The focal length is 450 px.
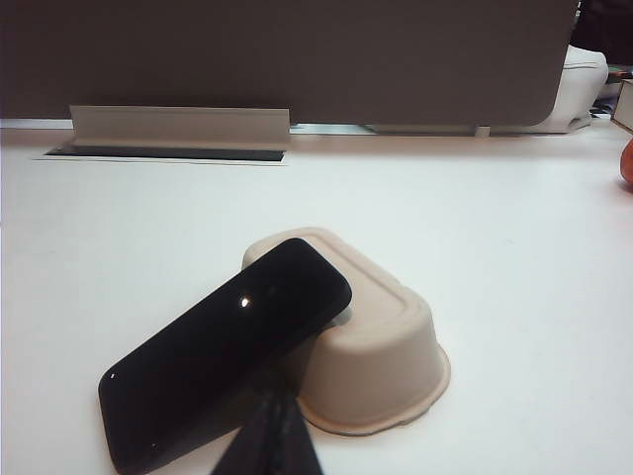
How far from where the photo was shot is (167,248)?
45.8cm

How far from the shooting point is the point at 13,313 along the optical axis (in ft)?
1.211

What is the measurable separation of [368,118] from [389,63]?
0.092m

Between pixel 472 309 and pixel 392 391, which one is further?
pixel 472 309

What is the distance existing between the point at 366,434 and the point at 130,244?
32.0cm

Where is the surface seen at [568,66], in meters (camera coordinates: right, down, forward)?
(0.422, -0.290, 0.774)

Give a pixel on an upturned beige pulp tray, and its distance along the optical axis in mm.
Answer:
(381, 367), 264 mm

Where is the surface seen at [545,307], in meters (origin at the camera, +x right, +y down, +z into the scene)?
(0.185, 0.059, 0.374)

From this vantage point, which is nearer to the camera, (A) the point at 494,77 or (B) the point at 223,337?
(B) the point at 223,337

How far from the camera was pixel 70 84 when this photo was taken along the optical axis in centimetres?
75.4

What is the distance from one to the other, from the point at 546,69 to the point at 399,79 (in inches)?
9.13

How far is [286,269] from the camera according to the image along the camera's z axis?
30.1 centimetres

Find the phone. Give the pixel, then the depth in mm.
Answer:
(222, 352), 271 mm

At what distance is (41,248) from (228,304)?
278 mm

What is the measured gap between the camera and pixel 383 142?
2.524ft

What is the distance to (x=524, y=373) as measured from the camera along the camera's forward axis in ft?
1.019

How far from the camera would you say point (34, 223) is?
1.672 feet

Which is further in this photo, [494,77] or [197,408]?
[494,77]

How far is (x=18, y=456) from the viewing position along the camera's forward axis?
256 millimetres
